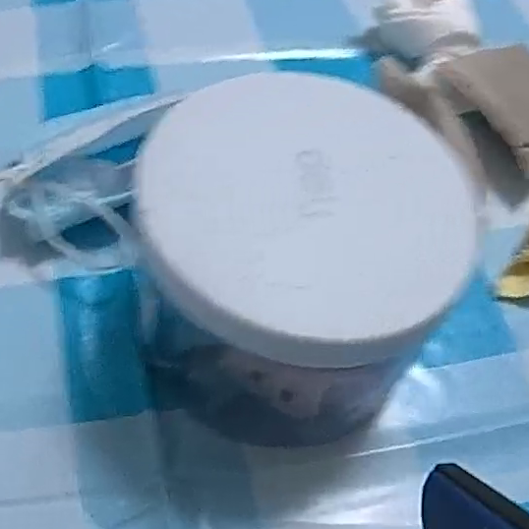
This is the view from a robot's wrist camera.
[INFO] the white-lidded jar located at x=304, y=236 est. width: 9.1cm.
